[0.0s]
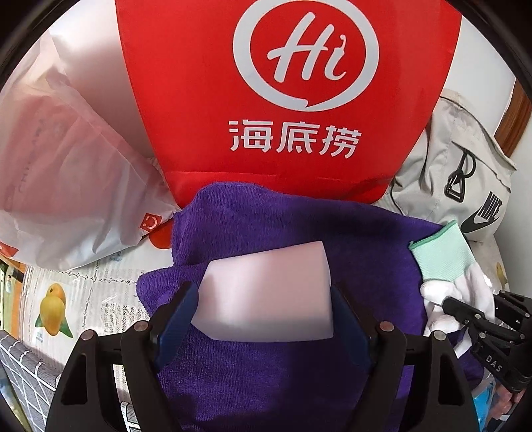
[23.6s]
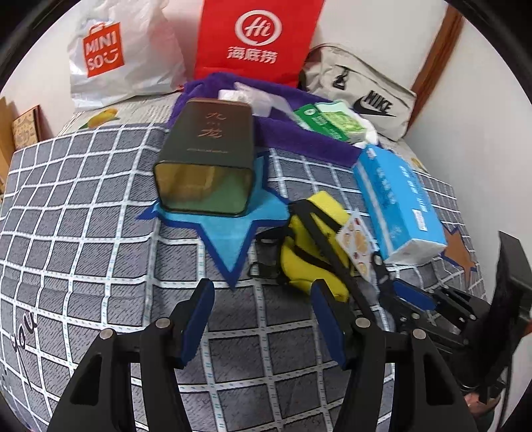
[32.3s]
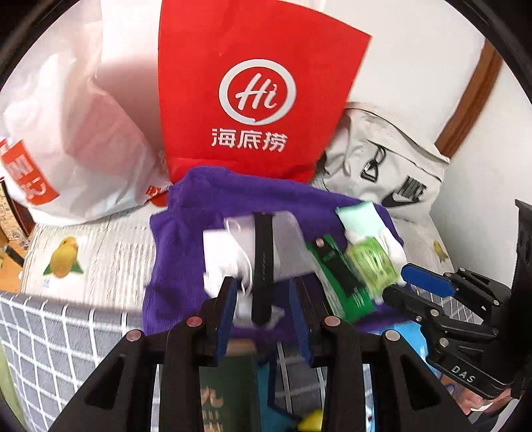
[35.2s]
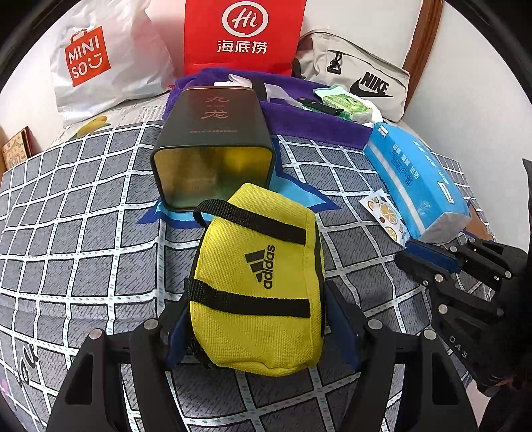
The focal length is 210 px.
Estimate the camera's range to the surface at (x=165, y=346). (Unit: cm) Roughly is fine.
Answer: 6 cm.
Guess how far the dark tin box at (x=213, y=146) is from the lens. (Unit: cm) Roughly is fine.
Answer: 11 cm.
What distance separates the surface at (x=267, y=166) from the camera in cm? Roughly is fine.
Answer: 13 cm.
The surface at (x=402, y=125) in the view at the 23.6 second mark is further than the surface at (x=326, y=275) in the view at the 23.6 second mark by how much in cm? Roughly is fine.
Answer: 26 cm.
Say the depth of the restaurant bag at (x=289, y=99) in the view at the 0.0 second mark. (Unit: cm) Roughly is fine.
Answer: 11 cm.
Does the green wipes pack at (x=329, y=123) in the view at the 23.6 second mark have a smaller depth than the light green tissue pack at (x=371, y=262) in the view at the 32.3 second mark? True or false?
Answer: False.
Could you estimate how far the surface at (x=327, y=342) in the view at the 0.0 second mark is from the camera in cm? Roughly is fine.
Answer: 14 cm.
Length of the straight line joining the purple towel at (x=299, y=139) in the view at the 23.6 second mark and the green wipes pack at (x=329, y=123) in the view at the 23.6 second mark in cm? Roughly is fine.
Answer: 10 cm.
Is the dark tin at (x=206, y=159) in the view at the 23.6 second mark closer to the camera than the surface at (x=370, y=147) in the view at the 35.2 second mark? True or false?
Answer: True.
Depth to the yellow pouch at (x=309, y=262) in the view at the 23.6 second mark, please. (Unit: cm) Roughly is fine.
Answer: 15 cm.
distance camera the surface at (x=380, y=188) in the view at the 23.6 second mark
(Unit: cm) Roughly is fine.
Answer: 21 cm.
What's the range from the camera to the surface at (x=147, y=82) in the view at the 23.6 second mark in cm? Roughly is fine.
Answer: 25 cm.
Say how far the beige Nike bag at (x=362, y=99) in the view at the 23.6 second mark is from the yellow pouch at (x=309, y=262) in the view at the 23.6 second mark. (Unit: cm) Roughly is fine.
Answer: 44 cm.
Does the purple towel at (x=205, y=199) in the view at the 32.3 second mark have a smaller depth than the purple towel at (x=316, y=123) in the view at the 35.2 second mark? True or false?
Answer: False.
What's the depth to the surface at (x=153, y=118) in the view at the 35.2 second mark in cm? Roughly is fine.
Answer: 24 cm.
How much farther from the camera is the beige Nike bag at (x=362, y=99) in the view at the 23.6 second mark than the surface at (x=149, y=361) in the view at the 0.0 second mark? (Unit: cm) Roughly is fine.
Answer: 31 cm.
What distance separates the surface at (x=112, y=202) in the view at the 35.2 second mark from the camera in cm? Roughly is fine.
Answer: 14 cm.
